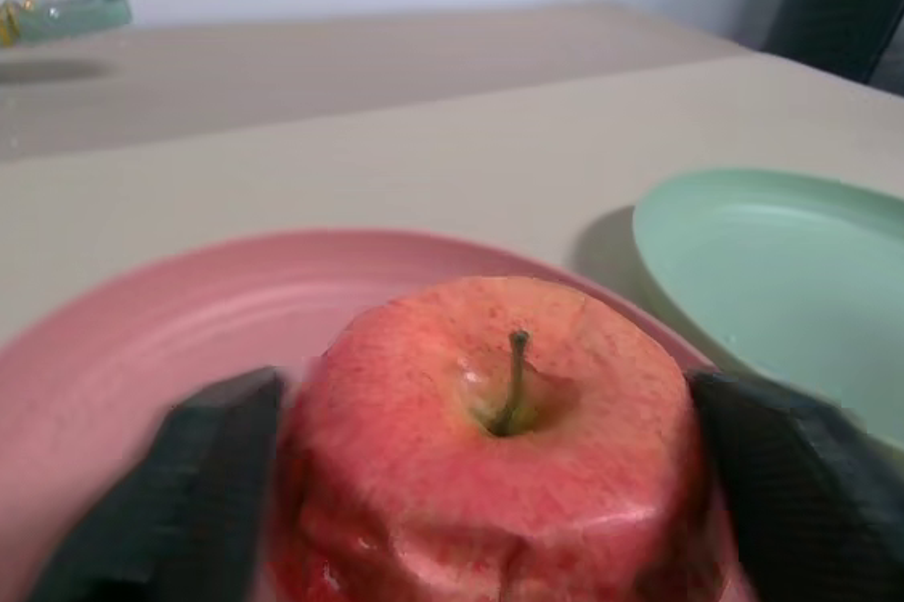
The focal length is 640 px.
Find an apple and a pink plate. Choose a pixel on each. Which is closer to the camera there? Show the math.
Apple: pixel (492, 546), depth ≈ 7.3 cm
Pink plate: pixel (53, 418), depth ≈ 15.2 cm
Comparison: 7.3 < 15.2
Closer: apple
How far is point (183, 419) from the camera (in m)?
0.077
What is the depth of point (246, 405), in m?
0.086
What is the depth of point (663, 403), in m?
0.094
